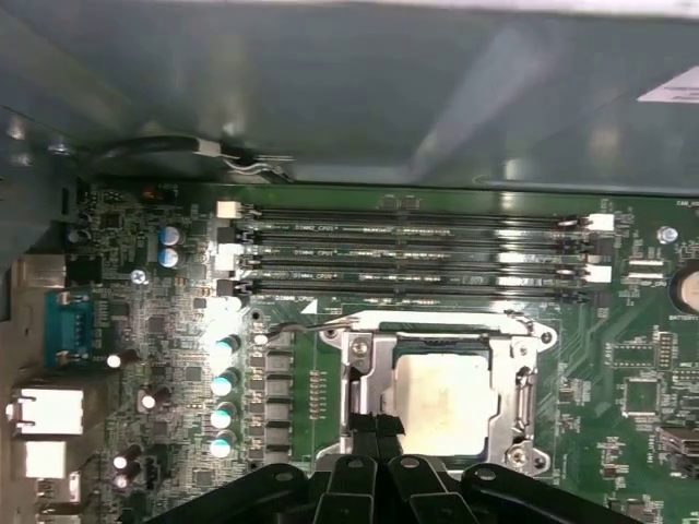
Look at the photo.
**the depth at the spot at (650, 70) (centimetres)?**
about 7.3cm

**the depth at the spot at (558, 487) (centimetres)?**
about 19.4cm

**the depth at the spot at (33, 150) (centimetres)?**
about 12.5cm

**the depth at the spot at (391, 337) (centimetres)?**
about 18.3cm

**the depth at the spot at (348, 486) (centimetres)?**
about 9.9cm

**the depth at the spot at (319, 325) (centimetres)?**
about 18.9cm

